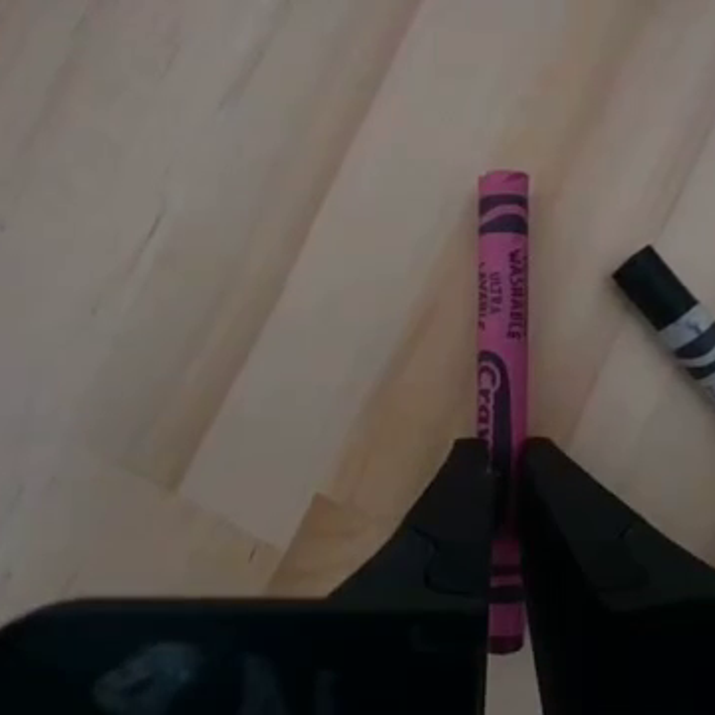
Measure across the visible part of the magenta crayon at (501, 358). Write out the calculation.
Actual span ≈ 7.6 cm
Opposite edges: (500, 654), (503, 171)
Span in pixels = √((503 - 500)² + (654 - 171)²) = 483 px
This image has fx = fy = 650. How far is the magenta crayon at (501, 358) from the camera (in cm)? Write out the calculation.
Depth = focal length · actual span / span in pixels = 650 · 7.6 / 483 = 10.2 cm
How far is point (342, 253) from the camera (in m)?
0.109
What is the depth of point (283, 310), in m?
0.109
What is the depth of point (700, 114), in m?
0.106
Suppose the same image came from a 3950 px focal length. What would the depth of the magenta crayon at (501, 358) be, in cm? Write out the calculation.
Depth = focal length · actual span / span in pixels = 3950 · 7.6 / 483 = 62.2 cm
